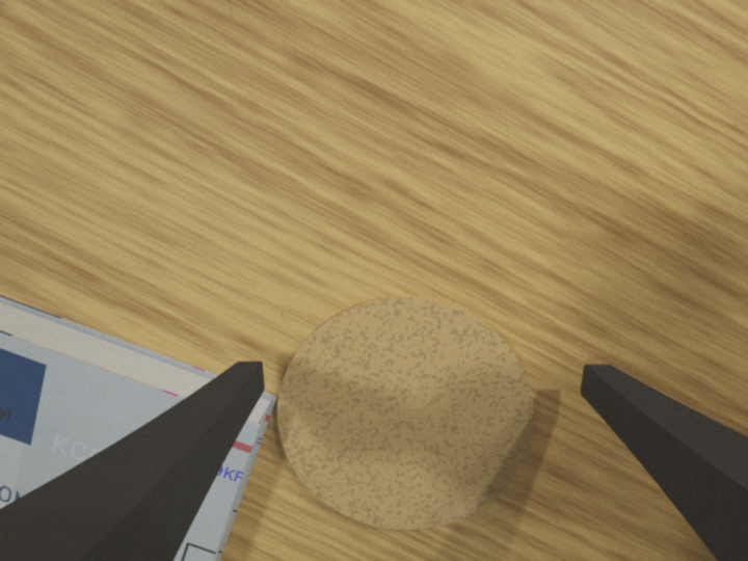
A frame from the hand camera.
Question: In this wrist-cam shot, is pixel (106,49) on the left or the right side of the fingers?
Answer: left

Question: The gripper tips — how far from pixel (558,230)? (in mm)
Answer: 63

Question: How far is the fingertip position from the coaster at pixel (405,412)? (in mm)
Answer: 20

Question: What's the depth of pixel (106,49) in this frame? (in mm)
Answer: 111

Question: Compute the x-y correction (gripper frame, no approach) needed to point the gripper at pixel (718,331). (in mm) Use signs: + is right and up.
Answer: (97, 11)

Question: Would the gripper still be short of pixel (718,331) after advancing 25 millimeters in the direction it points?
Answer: No

